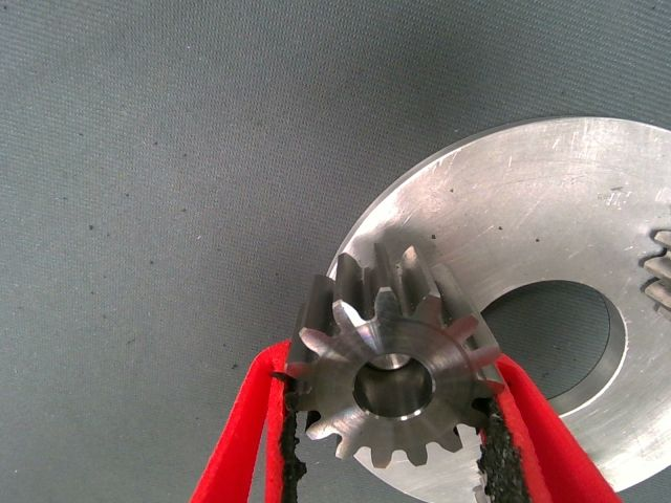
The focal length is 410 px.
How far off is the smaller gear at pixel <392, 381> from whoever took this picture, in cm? 8.3cm
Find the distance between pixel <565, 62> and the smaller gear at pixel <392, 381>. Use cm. 9.4cm
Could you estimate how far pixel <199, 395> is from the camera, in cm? 14.2cm
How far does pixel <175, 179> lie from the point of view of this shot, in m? 0.117m
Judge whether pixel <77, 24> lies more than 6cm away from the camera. yes
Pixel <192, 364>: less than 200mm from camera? yes
